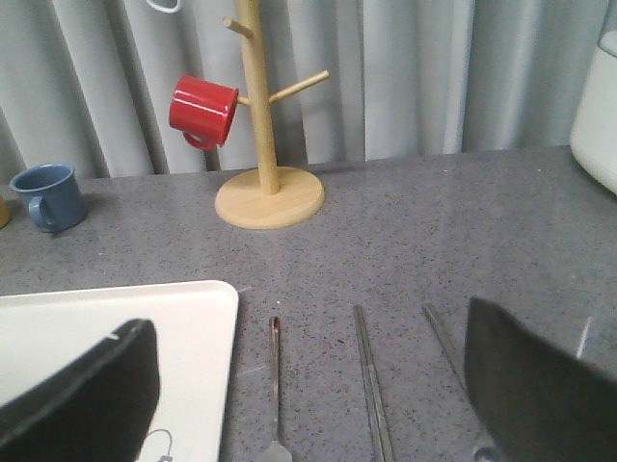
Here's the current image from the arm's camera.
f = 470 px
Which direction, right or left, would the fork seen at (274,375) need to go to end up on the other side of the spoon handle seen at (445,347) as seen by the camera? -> Right.
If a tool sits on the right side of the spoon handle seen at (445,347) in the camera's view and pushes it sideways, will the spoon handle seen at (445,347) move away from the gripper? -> No.
